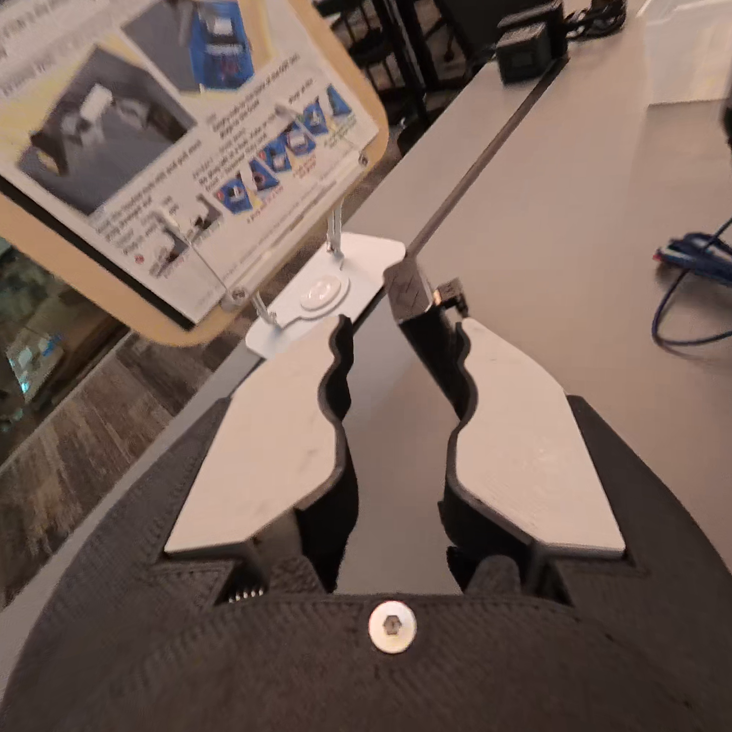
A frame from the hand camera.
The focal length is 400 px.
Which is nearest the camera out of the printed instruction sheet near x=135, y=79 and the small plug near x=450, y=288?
The small plug.
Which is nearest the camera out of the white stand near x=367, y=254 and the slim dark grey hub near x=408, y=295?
The slim dark grey hub.
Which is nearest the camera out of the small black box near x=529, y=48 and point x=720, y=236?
Point x=720, y=236.
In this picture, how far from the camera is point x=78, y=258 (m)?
Around 0.336 metres.
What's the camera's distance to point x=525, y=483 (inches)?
Around 2.8 inches.
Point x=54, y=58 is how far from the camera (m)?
Around 0.308 metres.
